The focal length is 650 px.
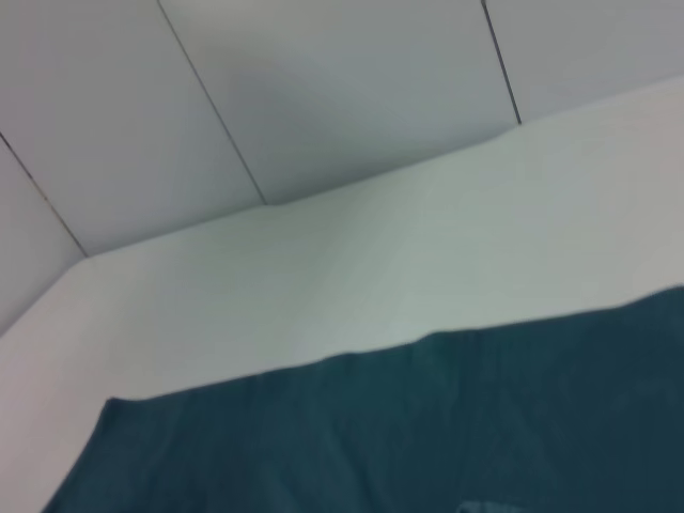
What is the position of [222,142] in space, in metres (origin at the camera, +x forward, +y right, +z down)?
(0.931, -0.180, -0.168)

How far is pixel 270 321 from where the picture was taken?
669 mm

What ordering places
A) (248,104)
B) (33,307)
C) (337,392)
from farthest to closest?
(33,307) > (248,104) > (337,392)

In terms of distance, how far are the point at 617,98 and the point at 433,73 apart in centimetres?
21.6

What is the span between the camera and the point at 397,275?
639 mm

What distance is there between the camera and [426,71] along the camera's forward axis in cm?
79.7

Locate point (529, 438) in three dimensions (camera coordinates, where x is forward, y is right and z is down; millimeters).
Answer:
(400, 111, 110)

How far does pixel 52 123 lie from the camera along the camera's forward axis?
99.0 centimetres

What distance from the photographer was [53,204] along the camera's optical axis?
3.576 ft

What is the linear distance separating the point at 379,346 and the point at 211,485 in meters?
0.172

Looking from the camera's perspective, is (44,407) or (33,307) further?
(33,307)

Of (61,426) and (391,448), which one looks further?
(61,426)

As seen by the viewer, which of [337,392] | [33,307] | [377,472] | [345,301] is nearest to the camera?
[377,472]

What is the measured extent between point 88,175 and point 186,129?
0.213 meters

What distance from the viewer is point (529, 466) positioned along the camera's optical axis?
383 mm

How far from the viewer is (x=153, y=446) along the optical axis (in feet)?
1.845

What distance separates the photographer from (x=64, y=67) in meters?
0.926

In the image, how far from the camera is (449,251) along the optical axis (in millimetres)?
635

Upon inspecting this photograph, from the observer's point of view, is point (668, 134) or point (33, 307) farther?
point (33, 307)

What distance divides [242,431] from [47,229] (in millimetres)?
724

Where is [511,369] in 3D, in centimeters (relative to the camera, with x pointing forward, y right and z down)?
(45.7, 11.4, 7.7)

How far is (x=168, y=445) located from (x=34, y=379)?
1.091 ft

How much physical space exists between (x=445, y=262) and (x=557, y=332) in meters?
0.171
